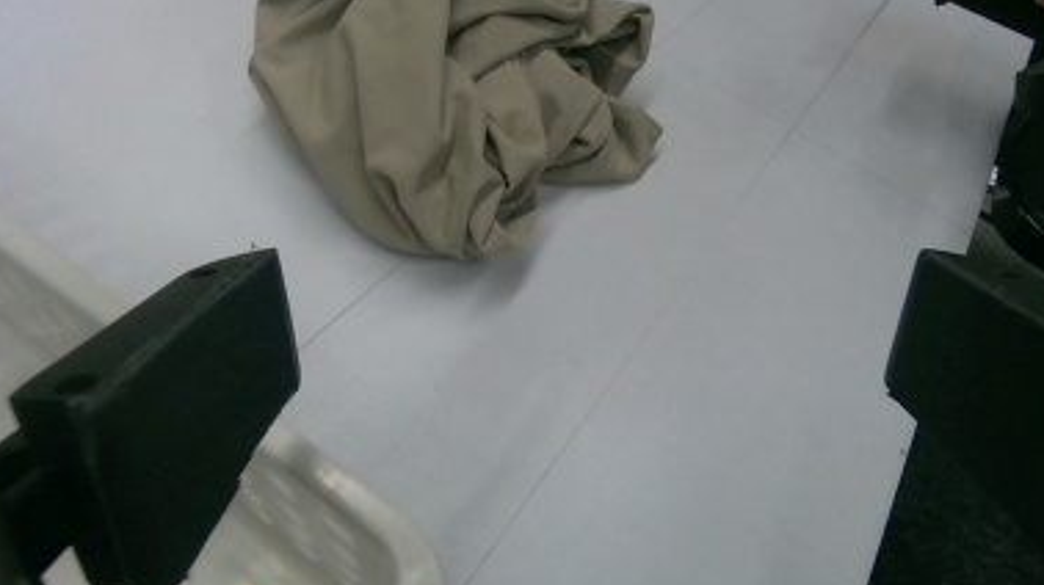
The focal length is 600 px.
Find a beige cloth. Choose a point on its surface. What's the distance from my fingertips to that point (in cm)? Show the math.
Where the fingertips would meet: pixel (581, 300), depth ~ 10.8 cm
Beige cloth: pixel (440, 95), depth ~ 20.7 cm
Forward = object depth - fingertip depth = 20.7 - 10.8 = 9.9 cm
Right of the fingertips ~ -4.5 cm
Down from the fingertips ~ -7.5 cm
Total distance = sqrt(forward**2 + right**2 + down**2) = sqrt(9.9**2 + (-4.5)**2 + (-7.5)**2) = 13.2 cm
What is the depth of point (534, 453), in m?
0.202
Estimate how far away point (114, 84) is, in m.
0.253
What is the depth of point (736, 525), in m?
0.203
